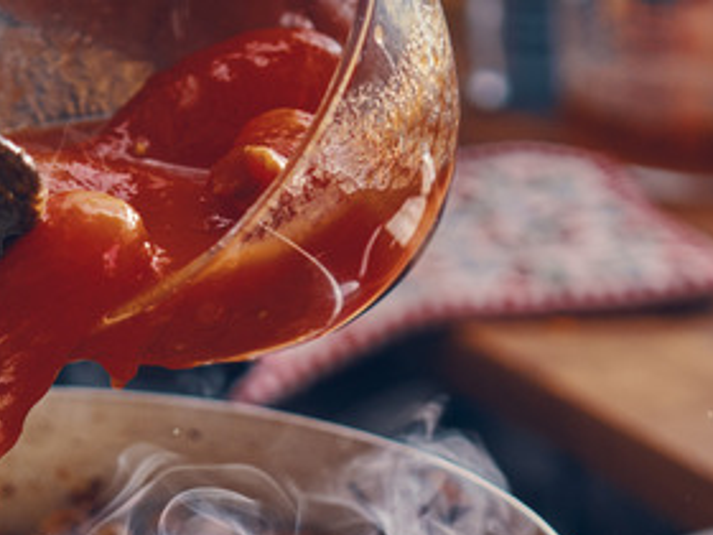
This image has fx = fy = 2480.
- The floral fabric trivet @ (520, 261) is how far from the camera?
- ~40.0 inches
